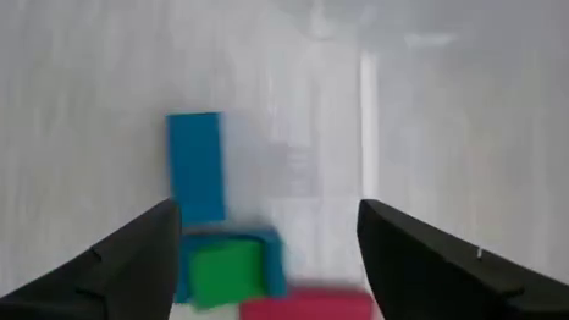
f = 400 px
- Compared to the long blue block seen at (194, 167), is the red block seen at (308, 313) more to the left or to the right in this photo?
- Right
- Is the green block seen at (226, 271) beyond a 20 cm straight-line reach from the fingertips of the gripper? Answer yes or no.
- No
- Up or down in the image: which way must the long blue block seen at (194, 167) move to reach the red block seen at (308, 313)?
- Down
